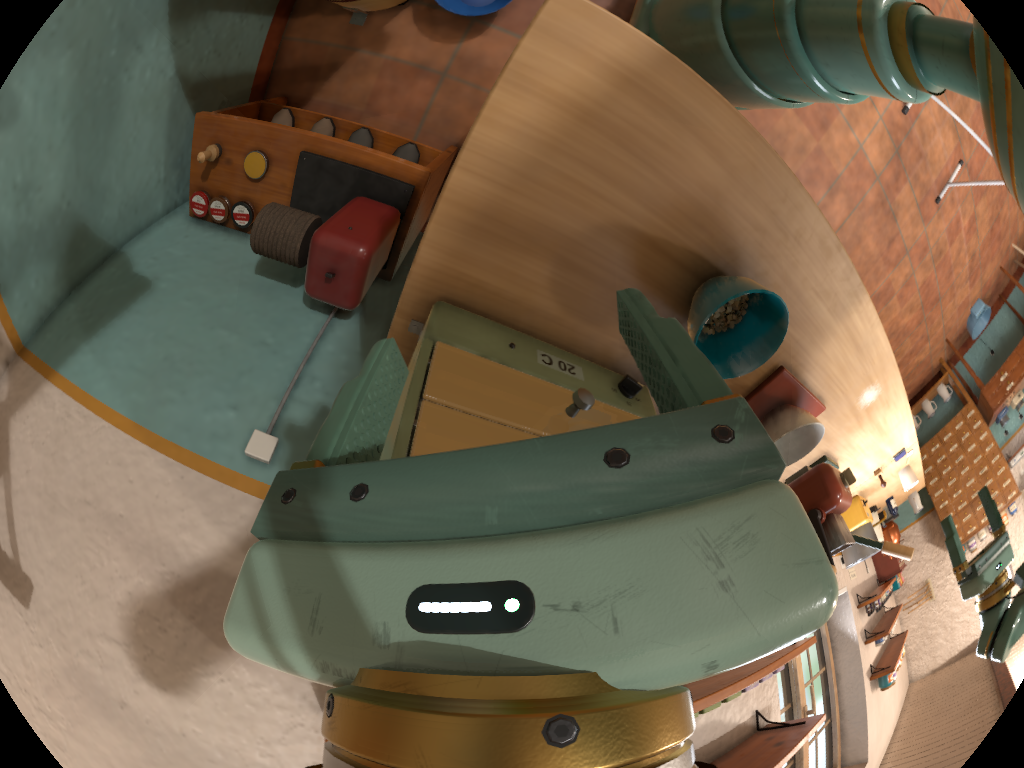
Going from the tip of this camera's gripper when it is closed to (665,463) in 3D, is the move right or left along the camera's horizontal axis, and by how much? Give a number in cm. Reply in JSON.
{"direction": "right", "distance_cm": 2.9}

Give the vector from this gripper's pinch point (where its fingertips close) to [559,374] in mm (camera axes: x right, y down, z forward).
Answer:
(53, 12, 226)

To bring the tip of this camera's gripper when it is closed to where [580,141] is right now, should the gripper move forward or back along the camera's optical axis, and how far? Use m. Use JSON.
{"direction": "forward", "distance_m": 0.098}

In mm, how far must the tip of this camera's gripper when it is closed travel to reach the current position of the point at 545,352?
244

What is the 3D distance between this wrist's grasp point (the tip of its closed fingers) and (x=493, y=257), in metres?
0.21

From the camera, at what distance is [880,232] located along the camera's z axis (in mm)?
929

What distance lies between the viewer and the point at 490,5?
58.5 centimetres

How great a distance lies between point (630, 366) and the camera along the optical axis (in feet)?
1.44

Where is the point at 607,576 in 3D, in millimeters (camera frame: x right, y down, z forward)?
(13, 26, 43)

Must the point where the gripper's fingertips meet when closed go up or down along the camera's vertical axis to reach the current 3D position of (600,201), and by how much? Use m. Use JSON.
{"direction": "up", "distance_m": 0.144}

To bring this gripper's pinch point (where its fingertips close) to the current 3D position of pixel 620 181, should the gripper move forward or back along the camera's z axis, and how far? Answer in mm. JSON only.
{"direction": "forward", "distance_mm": 122}

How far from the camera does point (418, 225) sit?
2.995 ft

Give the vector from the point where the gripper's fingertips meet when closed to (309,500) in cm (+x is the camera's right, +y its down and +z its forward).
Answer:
(-4.1, 4.7, -8.5)

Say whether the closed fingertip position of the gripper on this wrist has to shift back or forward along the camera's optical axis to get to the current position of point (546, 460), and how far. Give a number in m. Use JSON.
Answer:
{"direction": "back", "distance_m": 0.089}

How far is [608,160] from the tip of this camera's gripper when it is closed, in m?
0.22

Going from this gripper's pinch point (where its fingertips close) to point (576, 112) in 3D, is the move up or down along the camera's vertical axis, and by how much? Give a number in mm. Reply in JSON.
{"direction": "up", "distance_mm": 201}

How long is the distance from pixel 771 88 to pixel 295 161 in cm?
96.2

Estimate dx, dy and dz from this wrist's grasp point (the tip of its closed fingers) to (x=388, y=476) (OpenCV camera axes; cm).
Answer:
(-2.2, 4.1, -8.4)

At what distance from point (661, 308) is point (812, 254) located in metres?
0.21

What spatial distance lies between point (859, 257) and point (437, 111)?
6.319 feet
